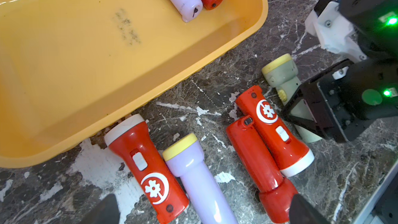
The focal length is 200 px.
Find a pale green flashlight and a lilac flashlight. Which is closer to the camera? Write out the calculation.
Pale green flashlight: pixel (281, 74), depth ≈ 28.8 cm
Lilac flashlight: pixel (202, 191), depth ≈ 22.7 cm
Depths: 22.7 < 28.8
Closer: lilac flashlight
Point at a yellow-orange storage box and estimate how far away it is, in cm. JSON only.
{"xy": [261, 6], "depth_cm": 26.9}
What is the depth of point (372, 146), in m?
0.317
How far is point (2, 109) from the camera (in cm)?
22.4
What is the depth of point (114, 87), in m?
0.270
